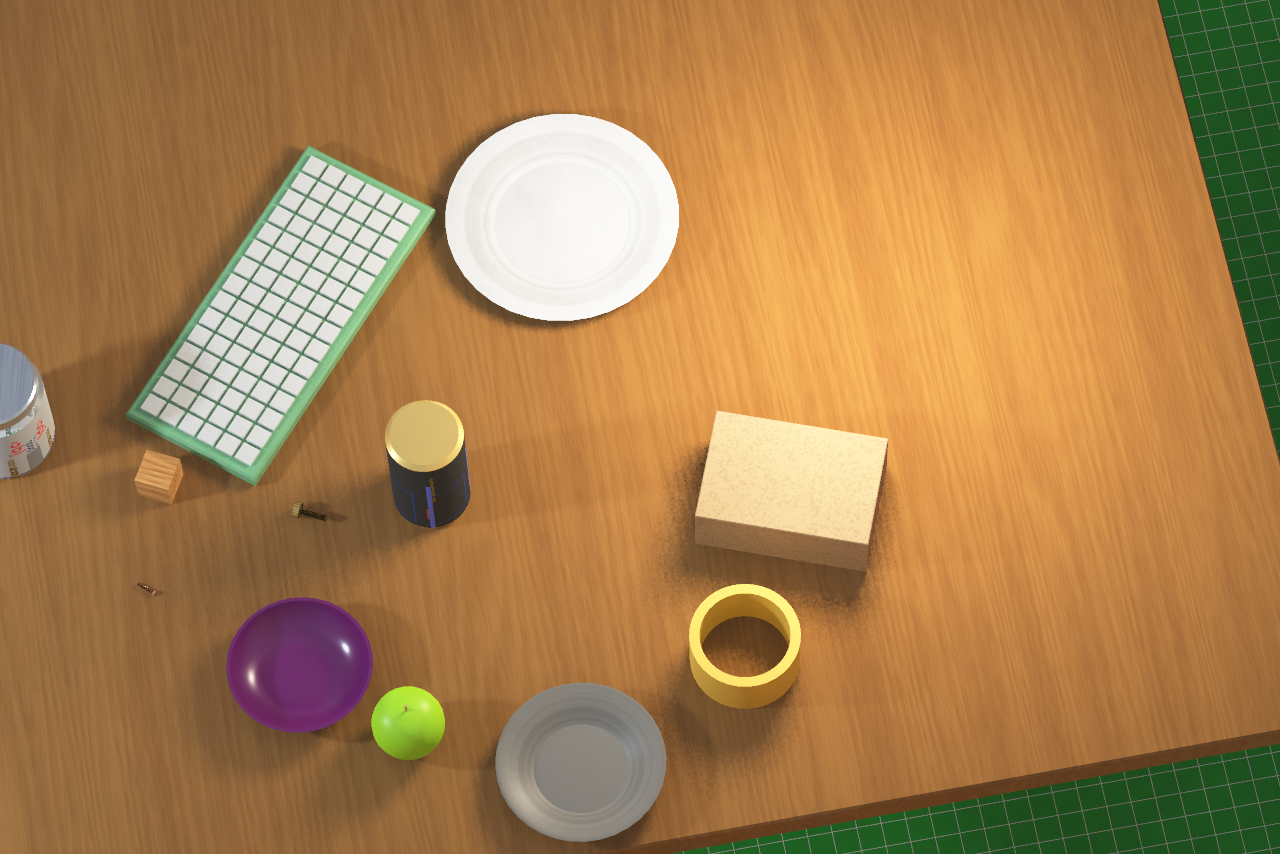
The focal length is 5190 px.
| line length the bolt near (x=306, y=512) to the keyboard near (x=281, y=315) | 0.2 meters |
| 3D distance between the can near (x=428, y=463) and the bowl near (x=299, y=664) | 0.2 meters |
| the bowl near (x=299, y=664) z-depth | 4.4 meters |
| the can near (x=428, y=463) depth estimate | 4.3 meters |
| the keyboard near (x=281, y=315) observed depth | 4.5 meters |
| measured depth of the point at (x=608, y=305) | 4.5 meters |
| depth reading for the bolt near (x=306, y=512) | 4.4 meters |
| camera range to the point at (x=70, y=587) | 4.4 meters |
